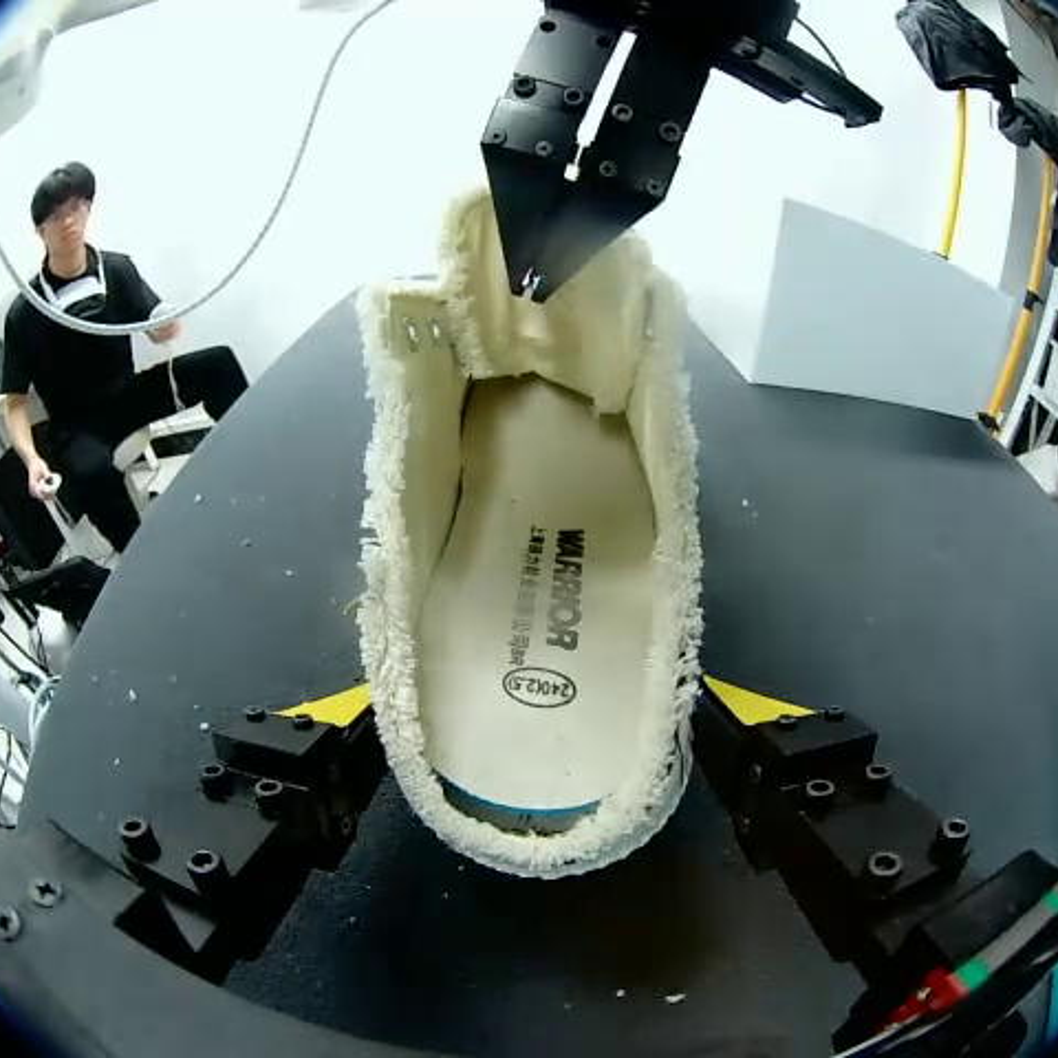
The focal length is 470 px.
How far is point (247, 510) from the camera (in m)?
0.194
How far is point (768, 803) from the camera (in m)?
0.066
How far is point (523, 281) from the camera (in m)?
0.102
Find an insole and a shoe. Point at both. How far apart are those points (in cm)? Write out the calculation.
Insole: pixel (534, 618), depth: about 11.3 cm
Shoe: pixel (534, 560), depth: about 12.5 cm
Difference across the image: about 1.3 cm
Depth difference = 12.5 - 11.3 = 1.2 cm
Straight-line distance = sqrt(difference across the image^2 + depth difference^2) = sqrt(1.3^2 + 1.2^2) = 1.8 cm
